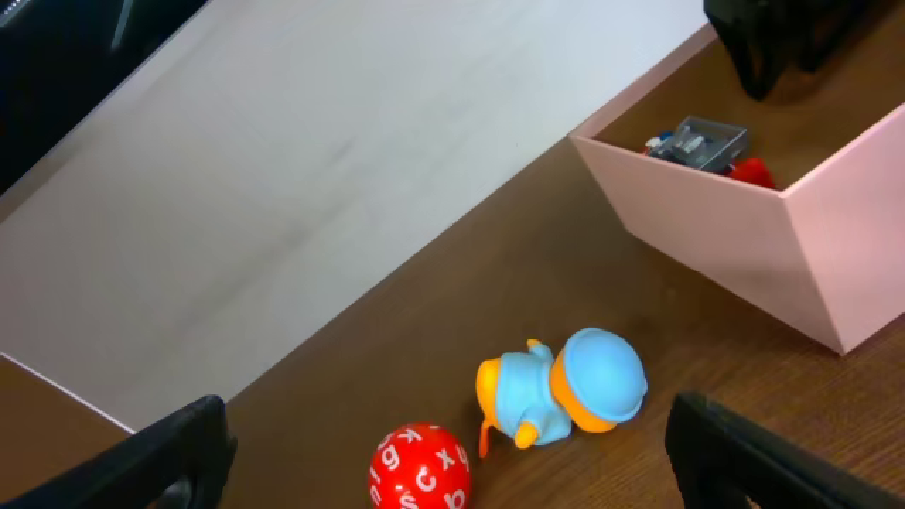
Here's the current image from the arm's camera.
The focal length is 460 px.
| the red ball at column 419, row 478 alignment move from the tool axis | 19 mm left / 157 mm down |
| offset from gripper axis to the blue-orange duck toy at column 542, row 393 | 54 mm right / 124 mm down |
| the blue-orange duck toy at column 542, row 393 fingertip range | 195 mm |
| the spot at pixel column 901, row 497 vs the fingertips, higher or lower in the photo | lower |
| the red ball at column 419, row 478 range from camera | 261 mm |
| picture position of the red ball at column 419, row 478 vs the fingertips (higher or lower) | lower |
